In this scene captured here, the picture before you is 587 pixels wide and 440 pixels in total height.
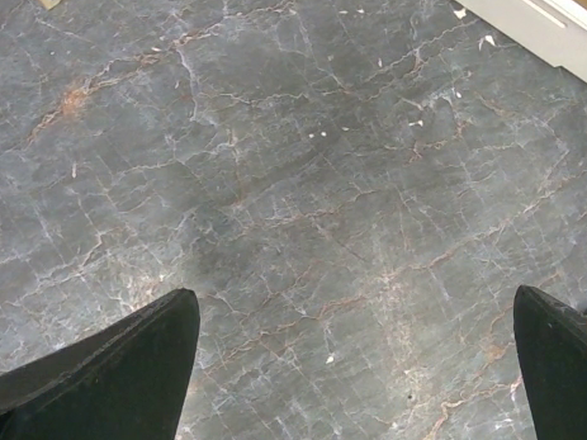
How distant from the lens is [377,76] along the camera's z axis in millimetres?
328

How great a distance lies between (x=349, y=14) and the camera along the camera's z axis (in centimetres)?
32.6

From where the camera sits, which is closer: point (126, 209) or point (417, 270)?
point (126, 209)

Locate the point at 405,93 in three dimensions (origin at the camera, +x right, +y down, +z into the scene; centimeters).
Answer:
(6.8, -7.7, 33.0)

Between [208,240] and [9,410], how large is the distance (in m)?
0.239

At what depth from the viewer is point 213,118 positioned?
12.44 inches

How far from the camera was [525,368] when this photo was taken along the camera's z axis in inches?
5.21

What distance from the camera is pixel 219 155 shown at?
316 mm

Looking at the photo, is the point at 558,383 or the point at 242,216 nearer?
the point at 558,383

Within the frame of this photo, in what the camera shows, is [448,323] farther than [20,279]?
Yes

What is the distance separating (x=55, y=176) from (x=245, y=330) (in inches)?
5.13

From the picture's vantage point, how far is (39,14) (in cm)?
30.6

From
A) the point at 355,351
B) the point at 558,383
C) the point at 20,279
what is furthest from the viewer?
the point at 355,351

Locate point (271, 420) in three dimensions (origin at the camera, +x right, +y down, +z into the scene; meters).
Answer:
(-0.012, 0.116, 0.318)

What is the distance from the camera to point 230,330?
0.316 m

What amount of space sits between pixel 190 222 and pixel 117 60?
0.313 ft

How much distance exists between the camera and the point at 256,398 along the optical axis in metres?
0.317

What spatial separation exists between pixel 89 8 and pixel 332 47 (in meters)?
0.133

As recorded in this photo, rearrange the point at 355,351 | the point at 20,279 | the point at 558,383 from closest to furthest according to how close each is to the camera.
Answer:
1. the point at 558,383
2. the point at 20,279
3. the point at 355,351

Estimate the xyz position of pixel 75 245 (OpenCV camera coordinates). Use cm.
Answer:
(-11.4, 1.4, 30.6)

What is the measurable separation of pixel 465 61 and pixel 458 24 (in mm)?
23

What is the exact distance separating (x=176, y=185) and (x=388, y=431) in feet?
0.629

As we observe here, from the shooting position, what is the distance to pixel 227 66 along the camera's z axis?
1.040 feet
